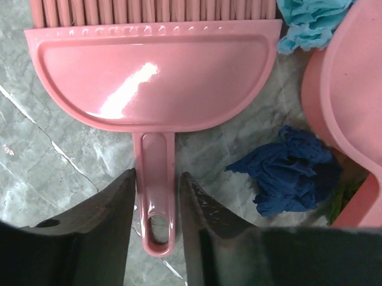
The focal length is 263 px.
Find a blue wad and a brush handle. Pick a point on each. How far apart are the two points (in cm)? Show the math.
Blue wad: pixel (288, 170), depth ≈ 13.0 cm
Brush handle: pixel (155, 174), depth ≈ 14.9 cm
Offset across the image ≈ 6.7 cm
Depth offset = 14.9 − 13.0 = 1.9 cm
Total distance = √(offset across the image² + depth offset²) = √(6.7² + 1.9²) = 7.0 cm
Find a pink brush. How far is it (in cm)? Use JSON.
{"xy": [154, 77], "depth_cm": 13.0}
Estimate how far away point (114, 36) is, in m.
0.124
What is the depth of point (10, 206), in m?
0.168
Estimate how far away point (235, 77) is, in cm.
12.8
